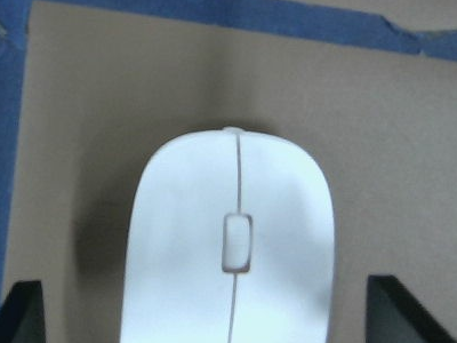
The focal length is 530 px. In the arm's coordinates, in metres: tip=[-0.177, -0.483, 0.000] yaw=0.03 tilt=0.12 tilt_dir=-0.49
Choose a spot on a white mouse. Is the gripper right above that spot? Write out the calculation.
White mouse: pixel (226, 258)
Spot straight below the gripper: (201, 289)
Offset right in the image ≈ 0.004 m
Offset up in the image ≈ 0.018 m
Image right, in the arm's axes = (cos(yaw), sin(yaw)) = (cos(0.03), sin(0.03)) = (1.000, 0.030)
Image up, in the arm's axes = (-sin(yaw), cos(yaw)) = (-0.030, 1.000)
Move = offset right × image right + offset up × image up = 0.004 × (1.000, 0.030) + 0.018 × (-0.030, 1.000) = (0.003, 0.018) m
Goal = tip + move = (-0.177, -0.483) + (0.003, 0.018) = (-0.174, -0.465) m
Distance to move = √(0.003² + 0.018²) = 0.018 m
Lined up (within 0.02 m)? 0.018 < 0.02, so yes
